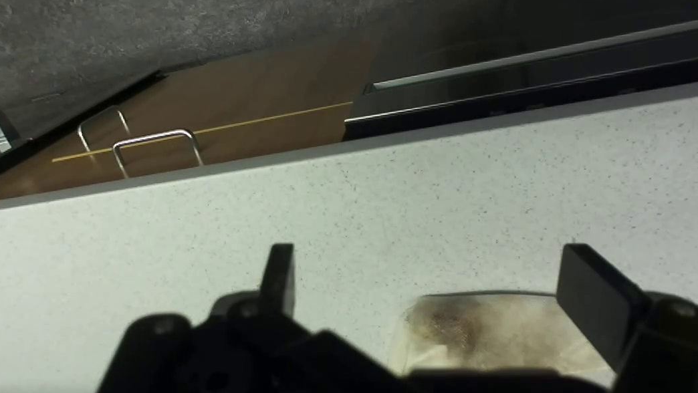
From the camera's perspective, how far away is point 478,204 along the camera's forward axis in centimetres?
40.3

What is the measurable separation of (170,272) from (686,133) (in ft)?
1.495

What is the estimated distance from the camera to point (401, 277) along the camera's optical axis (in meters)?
0.451

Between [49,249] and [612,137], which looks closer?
[612,137]

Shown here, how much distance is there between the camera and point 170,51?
129.1 cm

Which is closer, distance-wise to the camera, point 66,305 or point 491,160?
point 491,160

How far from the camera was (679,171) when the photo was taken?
36.8 centimetres

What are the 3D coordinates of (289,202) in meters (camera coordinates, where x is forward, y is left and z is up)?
(0.428, 0.053, -0.006)

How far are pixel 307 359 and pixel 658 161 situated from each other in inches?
14.33

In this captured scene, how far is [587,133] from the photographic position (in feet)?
1.190

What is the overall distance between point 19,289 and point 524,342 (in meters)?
0.533

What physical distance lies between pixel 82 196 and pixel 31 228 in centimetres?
8.3

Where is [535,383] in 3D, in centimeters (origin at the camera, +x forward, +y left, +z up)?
(9.5, -3.5, -3.6)

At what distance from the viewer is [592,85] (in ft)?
1.299

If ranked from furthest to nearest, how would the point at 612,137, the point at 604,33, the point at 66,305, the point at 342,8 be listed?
1. the point at 342,8
2. the point at 66,305
3. the point at 604,33
4. the point at 612,137

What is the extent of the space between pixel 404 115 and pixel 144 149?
0.338 meters

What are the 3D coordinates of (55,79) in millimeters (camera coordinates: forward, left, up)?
(1385, 849, 339)

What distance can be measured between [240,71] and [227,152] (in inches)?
18.59

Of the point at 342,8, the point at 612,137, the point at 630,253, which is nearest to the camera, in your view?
the point at 612,137

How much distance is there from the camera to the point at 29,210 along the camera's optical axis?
48.1 cm

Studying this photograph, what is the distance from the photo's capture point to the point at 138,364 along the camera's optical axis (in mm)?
94

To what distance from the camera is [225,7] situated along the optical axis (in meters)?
1.216

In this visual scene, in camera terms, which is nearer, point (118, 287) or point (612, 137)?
point (612, 137)
